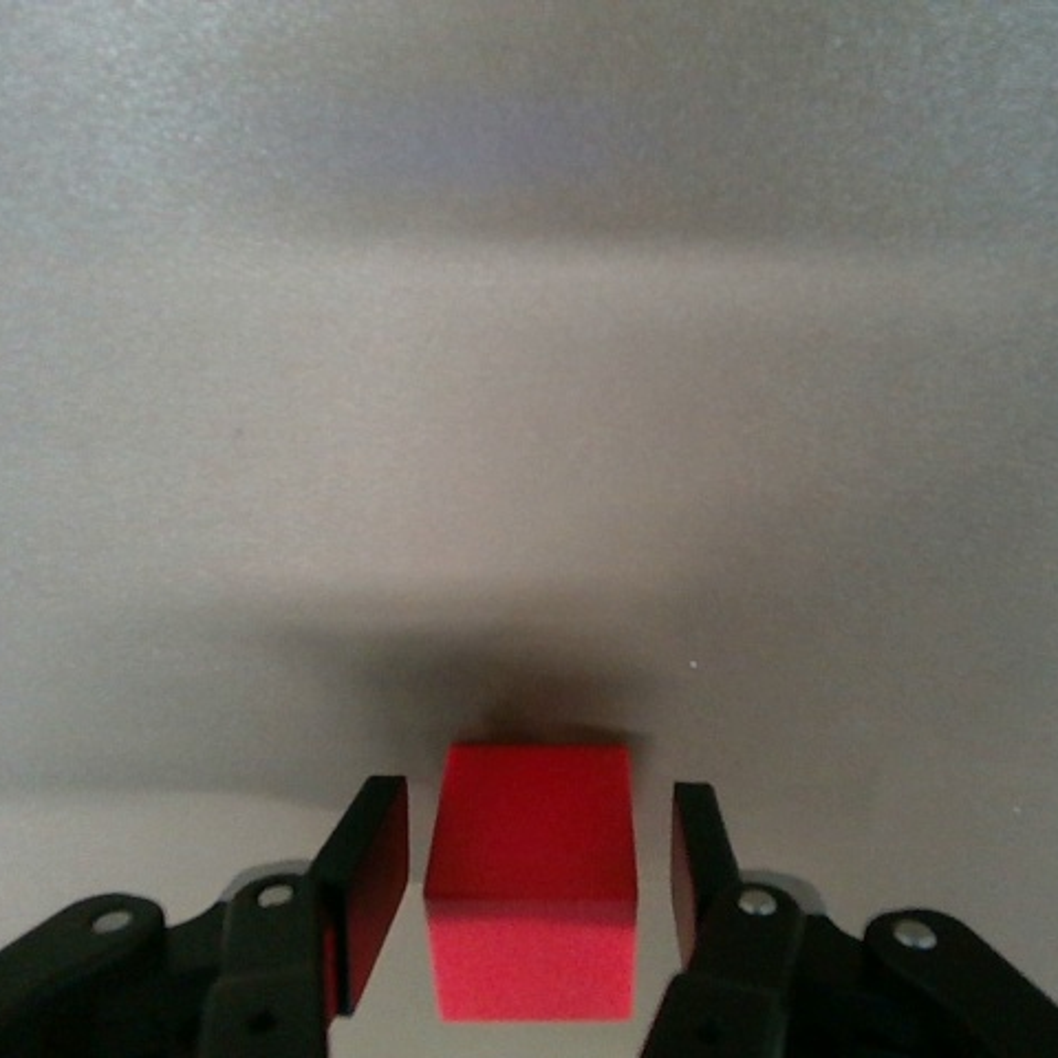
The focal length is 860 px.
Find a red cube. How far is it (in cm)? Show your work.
Location: (532, 869)
Edge pixels: (426, 882), (635, 882)
Size in pixels = 635 - 426 = 209 px
True size: about 3.3 cm
Distance from the camera = focal length * true size / size in pixels = 860 * 3.3 / 209 = 13.6 cm
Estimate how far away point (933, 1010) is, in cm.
9.4
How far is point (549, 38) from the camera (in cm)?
10.7
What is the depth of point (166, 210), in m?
0.116
